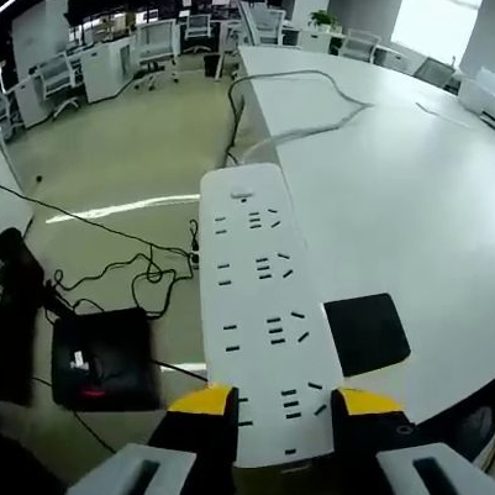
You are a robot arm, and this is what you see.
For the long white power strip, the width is 2.8 inches.
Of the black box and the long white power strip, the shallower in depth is the long white power strip.
